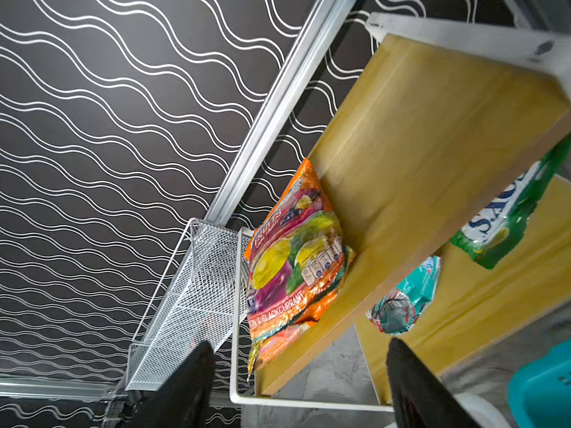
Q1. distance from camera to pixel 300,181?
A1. 26 centimeters.

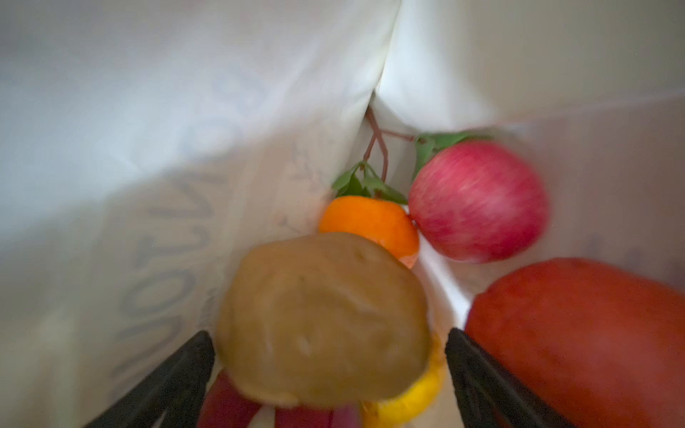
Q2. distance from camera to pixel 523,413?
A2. 6 centimeters.

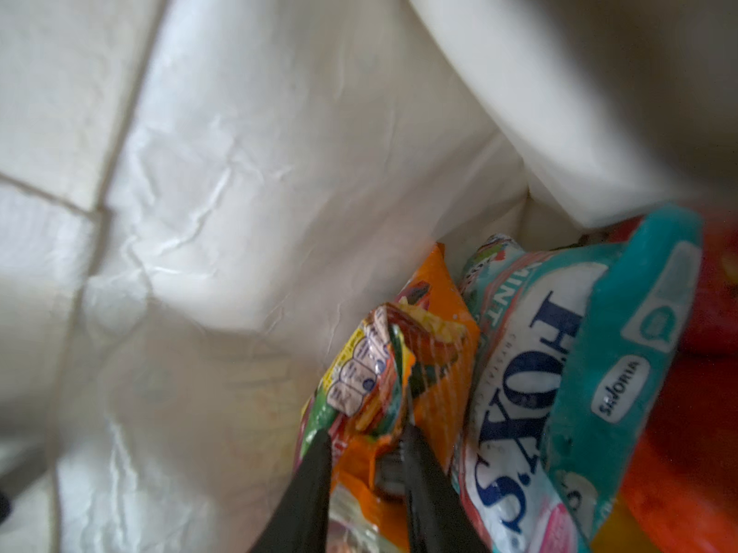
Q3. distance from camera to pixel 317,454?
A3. 8 centimeters.

